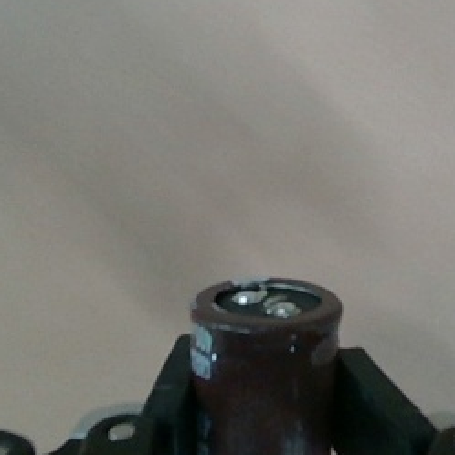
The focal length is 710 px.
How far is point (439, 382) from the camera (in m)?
0.223
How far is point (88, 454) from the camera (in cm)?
11.0
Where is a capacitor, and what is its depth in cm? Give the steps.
Position in the image: (264, 331)
Edges: (200, 421), (328, 421)
Apparent size = 328 − 200 = 128 px
Actual size ≈ 2.4 cm
Distance = focal length × actual size / apparent size = 710 × 2.4 / 128 = 13.3 cm
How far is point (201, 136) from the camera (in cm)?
22.1
